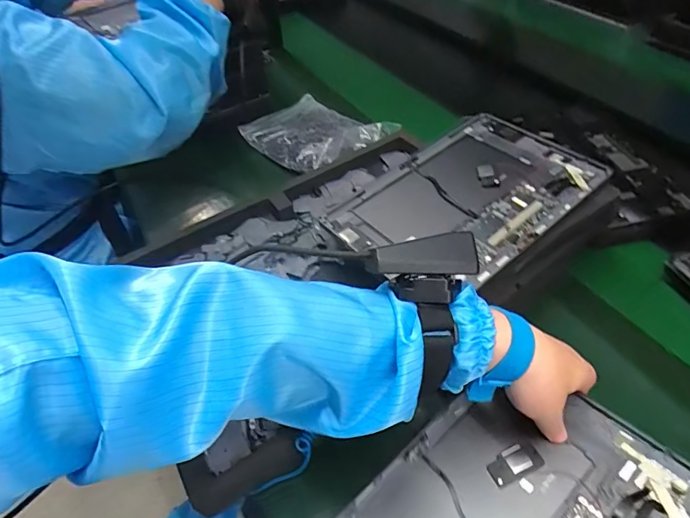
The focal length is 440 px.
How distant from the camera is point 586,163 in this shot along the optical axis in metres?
0.458

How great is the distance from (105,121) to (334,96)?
70.1 centimetres

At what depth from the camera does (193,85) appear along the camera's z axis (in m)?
0.444

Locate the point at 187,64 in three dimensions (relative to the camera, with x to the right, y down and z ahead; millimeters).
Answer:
(-158, -195, 446)

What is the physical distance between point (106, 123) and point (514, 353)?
0.420 meters

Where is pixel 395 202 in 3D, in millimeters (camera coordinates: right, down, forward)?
(55, -60, 479)

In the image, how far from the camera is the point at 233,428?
1.239 feet

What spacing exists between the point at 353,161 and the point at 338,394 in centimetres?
38.4

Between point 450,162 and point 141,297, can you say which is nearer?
point 141,297

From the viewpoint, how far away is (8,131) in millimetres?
423

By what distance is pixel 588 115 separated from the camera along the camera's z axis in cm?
65.3

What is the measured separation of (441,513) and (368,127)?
0.496m

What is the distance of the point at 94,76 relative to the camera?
0.403m

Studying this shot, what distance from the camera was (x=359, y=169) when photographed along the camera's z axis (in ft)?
1.937

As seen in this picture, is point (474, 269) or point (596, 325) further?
point (596, 325)

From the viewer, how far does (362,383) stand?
0.269 meters

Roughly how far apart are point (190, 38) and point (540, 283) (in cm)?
41.6

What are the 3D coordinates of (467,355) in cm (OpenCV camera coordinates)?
(7.7, 6.1, 27.8)

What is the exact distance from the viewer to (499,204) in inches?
17.24

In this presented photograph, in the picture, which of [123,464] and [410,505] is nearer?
[123,464]

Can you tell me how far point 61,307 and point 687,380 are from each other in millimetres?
469

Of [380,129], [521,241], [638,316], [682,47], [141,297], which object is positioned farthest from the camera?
[682,47]

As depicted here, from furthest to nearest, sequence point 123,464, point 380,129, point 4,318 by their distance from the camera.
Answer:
point 380,129 > point 123,464 > point 4,318
